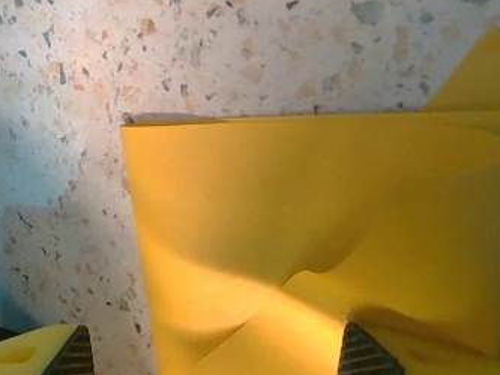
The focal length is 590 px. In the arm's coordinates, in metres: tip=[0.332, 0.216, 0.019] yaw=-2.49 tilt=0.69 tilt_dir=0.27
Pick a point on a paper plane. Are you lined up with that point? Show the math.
Paper plane: pixel (316, 206)
Spot straight below the gripper: (262, 323)
Offset right in the picture: about 0.010 m
Offset up in the picture: about 0.024 m
Picture right, in the arm's axes = (cos(yaw), sin(yaw)) = (cos(-2.49), sin(-2.49)) = (-0.795, -0.606)
Picture up, in the arm's axes = (-sin(yaw), cos(yaw)) = (0.606, -0.795)
Move = offset right * picture right + offset up * picture up = 0.010 * (-0.795, -0.606) + 0.024 * (0.606, -0.795) = (0.007, -0.025) m
Target = tip + move = (0.332, 0.216) + (0.007, -0.025) = (0.339, 0.191) m
Distance to move = sqrt(0.007^2 + (-0.025)^2) = 0.026 m
Lined up (within 0.02 m)? 0.026 >= 0.02, so no
